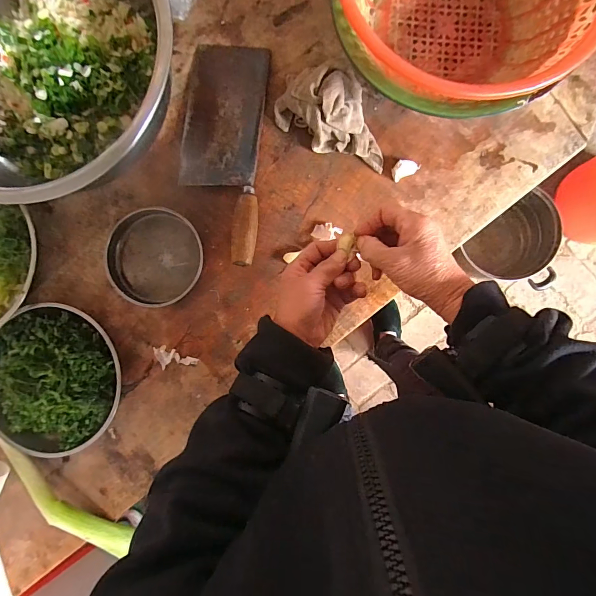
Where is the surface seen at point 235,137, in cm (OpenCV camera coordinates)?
(-8.3, -21.3, 47.2)

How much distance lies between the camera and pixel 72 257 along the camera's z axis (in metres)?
0.499

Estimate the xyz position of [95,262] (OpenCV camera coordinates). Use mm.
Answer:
(-283, -50, 497)

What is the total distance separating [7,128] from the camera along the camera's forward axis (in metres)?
0.494

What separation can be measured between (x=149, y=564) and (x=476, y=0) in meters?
0.671

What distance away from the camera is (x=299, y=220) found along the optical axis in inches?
18.64

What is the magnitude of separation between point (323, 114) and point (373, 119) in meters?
0.077

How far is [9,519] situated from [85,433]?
0.184 meters

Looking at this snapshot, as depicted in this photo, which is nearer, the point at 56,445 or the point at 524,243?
the point at 56,445

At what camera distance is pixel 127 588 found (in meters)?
0.224

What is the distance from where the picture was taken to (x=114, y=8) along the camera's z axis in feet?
1.536

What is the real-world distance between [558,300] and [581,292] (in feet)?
0.253

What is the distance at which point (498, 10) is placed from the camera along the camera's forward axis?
0.447m

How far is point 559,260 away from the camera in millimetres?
1103

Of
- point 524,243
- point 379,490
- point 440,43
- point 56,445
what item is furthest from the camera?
point 524,243

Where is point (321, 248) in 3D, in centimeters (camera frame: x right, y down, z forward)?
(2.5, -5.2, 37.3)

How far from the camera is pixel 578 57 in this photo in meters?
0.356

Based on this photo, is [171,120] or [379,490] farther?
[171,120]

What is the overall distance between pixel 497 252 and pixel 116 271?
1064 millimetres

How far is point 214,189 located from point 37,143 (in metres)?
0.249

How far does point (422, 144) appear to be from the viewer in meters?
0.463

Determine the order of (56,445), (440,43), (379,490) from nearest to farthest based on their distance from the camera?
(379,490) < (440,43) < (56,445)
